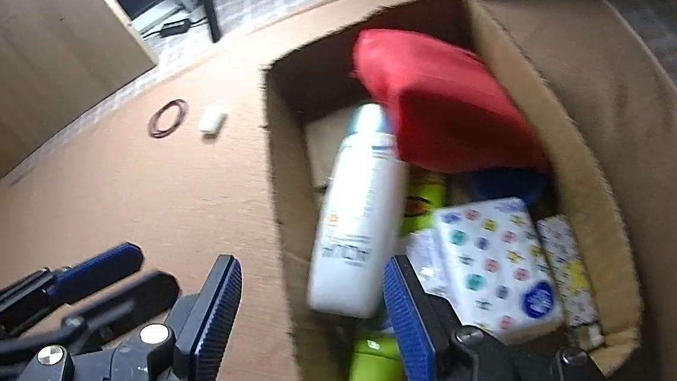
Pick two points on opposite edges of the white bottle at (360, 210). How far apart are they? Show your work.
True span ≈ 4.9 cm
Opposite edges: (322, 203), (402, 219)
Apparent span = √((402 - 322)² + (219 - 203)²) = 82 px
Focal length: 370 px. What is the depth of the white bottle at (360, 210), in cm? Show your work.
Depth = focal length × true span / apparent span = 370 × 4.9 / 82 = 22.1 cm
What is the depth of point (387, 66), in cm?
20.6
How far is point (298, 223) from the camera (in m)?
0.222
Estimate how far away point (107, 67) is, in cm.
47.8
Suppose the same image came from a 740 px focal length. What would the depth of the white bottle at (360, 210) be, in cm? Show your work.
Depth = focal length × true span / apparent span = 740 × 4.9 / 82 = 44.2 cm
